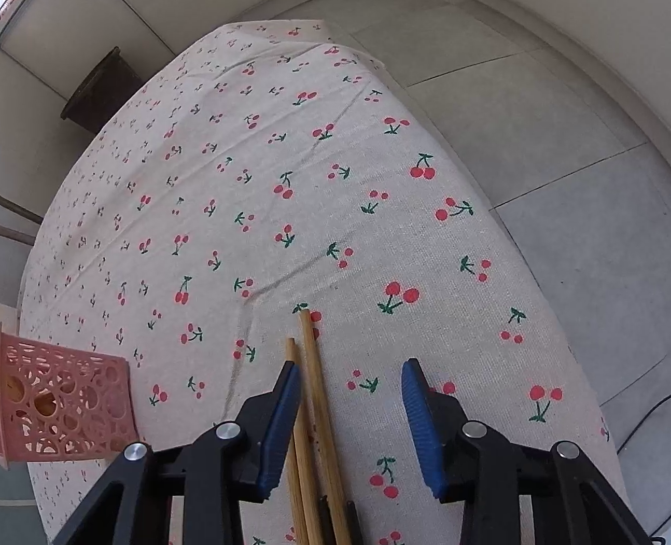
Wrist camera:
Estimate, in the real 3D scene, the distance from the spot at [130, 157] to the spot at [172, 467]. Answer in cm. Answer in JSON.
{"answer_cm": 30}
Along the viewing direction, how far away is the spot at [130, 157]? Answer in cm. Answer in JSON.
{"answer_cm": 26}
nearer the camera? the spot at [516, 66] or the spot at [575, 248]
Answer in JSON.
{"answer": "spot at [575, 248]"}
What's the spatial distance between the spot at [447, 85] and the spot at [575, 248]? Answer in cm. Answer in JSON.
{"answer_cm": 36}
